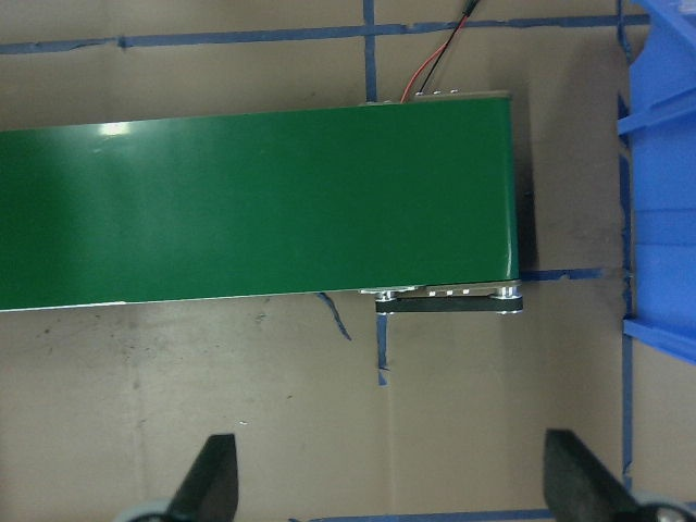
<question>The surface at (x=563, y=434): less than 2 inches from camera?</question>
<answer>no</answer>
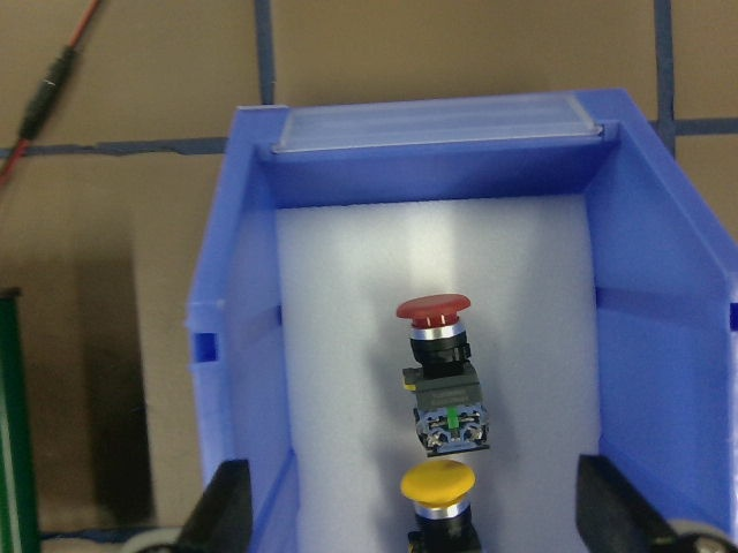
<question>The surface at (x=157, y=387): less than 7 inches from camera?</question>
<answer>no</answer>
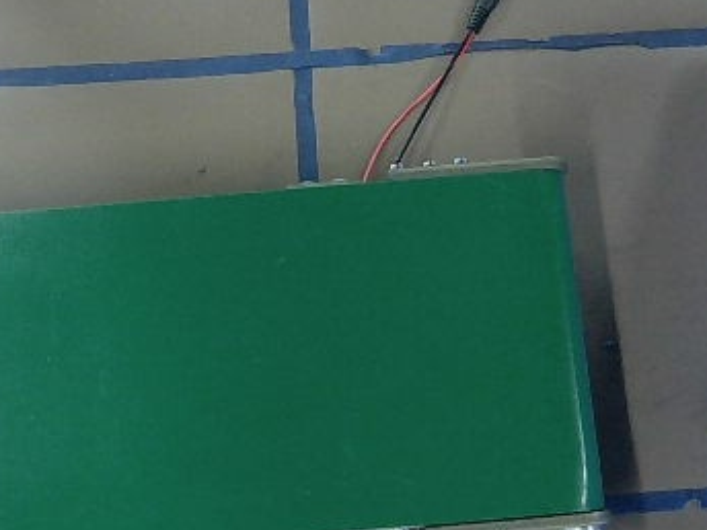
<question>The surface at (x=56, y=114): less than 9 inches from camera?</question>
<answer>no</answer>
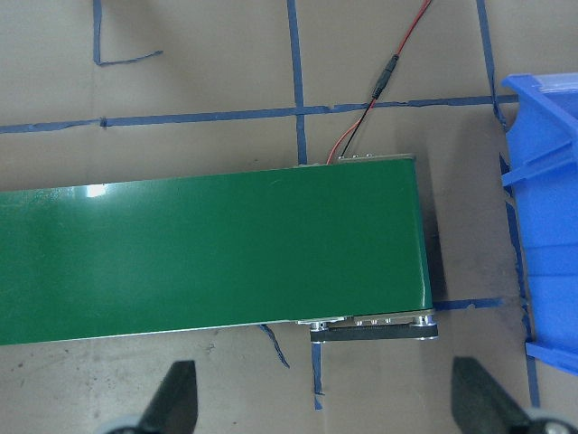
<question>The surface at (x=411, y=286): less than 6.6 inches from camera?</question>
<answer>no</answer>
